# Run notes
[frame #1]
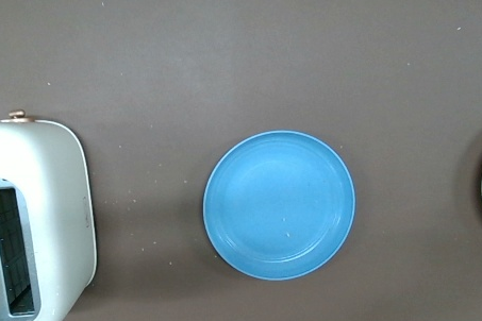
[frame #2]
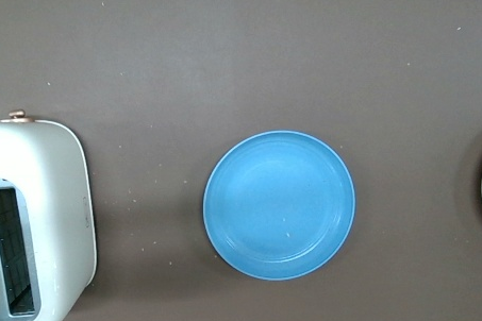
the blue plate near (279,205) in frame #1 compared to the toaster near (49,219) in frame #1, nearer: The toaster.
